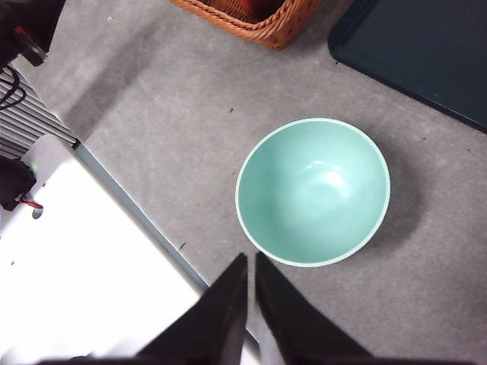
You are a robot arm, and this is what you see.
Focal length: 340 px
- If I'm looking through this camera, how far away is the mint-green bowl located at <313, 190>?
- 31.8 centimeters
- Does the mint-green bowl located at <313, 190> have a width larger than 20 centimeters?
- no
